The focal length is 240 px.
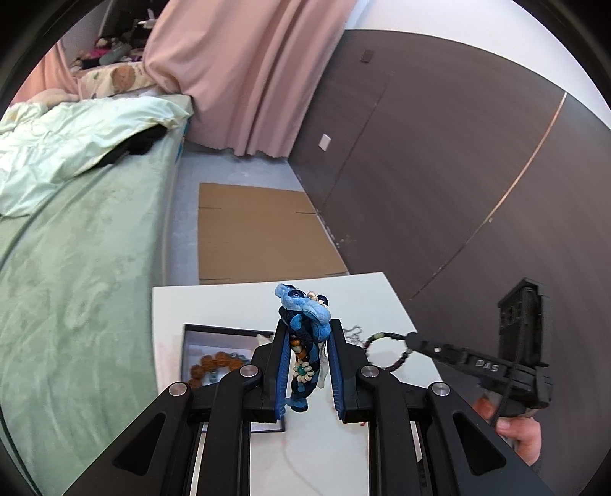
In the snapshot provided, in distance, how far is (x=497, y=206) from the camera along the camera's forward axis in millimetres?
519

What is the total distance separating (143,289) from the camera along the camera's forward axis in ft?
0.949

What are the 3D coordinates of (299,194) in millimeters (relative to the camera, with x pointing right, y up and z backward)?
(-54, 461, -1490)

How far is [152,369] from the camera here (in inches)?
8.98

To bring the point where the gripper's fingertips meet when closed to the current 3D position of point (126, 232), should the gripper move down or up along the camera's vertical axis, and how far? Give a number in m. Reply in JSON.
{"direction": "up", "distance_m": 0.095}

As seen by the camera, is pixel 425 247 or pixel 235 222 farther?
pixel 235 222

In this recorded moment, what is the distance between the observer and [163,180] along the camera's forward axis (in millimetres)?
484

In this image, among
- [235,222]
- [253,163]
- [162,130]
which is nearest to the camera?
[162,130]

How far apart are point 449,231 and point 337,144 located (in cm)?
83.6

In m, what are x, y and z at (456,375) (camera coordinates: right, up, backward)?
(0.517, -0.382, -0.628)

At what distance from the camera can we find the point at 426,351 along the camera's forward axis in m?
0.209

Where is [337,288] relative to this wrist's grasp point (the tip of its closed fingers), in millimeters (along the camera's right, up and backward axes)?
(55, -7, -299)

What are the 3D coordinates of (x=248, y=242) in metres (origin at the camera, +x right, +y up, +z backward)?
(-0.274, 0.107, -1.060)

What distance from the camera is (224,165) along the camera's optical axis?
143.4cm

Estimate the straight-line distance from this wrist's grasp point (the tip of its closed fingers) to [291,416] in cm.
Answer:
20.0

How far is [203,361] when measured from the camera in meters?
0.239

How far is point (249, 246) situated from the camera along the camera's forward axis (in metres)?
1.047

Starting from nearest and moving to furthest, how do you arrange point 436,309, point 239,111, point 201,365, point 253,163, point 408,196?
point 201,365 → point 436,309 → point 408,196 → point 239,111 → point 253,163

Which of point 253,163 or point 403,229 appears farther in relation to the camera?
point 253,163

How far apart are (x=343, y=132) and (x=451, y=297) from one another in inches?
39.66

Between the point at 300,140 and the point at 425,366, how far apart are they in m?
1.660

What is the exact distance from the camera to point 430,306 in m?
0.753

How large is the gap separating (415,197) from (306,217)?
0.687 meters

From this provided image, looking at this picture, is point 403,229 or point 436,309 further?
point 403,229

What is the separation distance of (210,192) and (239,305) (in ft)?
3.538

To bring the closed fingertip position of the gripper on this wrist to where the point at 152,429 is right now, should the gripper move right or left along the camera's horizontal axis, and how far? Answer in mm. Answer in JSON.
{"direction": "left", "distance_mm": 48}

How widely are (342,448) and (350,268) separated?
0.961 metres
